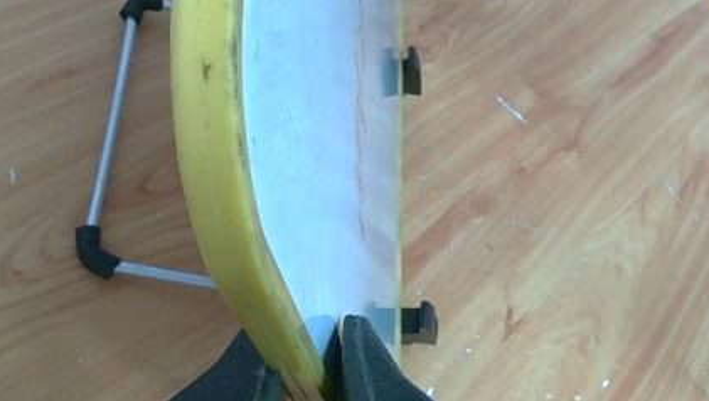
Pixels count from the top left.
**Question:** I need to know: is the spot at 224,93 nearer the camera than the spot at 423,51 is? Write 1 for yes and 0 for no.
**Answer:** 1

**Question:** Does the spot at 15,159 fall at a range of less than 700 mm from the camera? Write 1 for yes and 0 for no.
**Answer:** 1

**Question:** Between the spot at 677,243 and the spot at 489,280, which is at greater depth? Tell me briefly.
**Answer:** I'd go with the spot at 677,243.

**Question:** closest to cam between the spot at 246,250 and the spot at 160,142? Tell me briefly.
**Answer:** That's the spot at 246,250.

